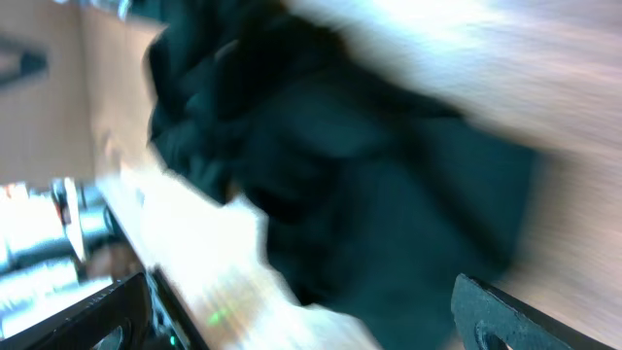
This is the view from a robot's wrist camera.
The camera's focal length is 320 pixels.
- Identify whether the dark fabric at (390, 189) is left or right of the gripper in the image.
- The lateral correction needed for the dark fabric at (390, 189) is to the right.
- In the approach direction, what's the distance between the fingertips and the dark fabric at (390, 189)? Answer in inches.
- Looking down the gripper's axis, the fingertips are behind the dark fabric at (390, 189) by 3.1 in.
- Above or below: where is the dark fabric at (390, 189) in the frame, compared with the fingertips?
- The dark fabric at (390, 189) appears above the fingertips in the frame.
